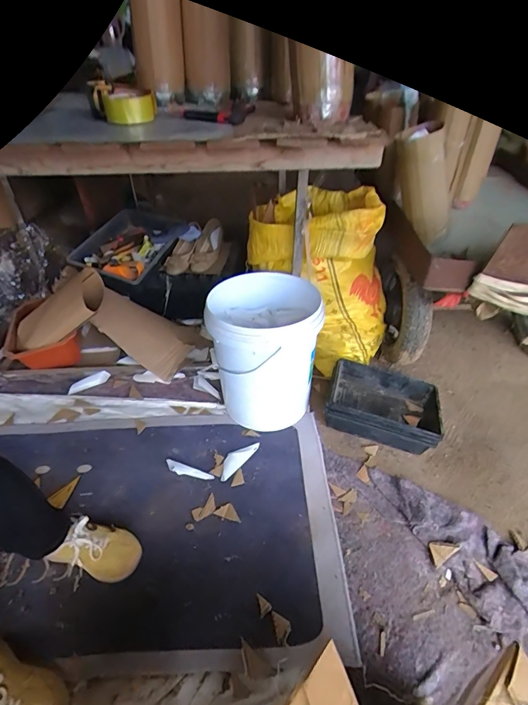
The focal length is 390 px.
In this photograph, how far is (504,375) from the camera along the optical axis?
1.208 metres

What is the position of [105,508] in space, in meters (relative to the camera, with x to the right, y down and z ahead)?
(-0.382, 0.375, 0.934)

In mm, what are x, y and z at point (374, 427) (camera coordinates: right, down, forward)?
(300, 203, 1054)

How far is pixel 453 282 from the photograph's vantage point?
0.923 meters

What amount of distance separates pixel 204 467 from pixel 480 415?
2.717 feet

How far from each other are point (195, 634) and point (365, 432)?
62.1 cm

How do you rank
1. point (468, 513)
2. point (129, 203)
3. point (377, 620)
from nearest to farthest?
point (377, 620) → point (468, 513) → point (129, 203)

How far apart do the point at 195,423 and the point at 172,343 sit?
27.3cm

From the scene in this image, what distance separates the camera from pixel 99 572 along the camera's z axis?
776mm

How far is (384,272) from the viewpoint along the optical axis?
123.4 centimetres

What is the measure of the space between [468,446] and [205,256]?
39.87 inches

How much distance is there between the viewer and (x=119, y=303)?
1.281 metres

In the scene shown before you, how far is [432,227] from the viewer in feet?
3.209

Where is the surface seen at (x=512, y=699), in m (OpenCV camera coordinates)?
(0.240, 0.335, 0.374)

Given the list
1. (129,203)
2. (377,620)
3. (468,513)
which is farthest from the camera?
(129,203)

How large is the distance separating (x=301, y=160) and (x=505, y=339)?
3.435 ft

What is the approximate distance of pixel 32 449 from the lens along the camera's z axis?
1.076 m

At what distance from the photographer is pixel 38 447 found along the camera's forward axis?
42.49 inches

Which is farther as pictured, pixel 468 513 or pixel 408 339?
pixel 408 339

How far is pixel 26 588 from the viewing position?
31.54 inches

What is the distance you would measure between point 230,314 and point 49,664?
818mm

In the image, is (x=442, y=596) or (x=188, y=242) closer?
(x=442, y=596)

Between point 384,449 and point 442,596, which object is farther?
point 384,449
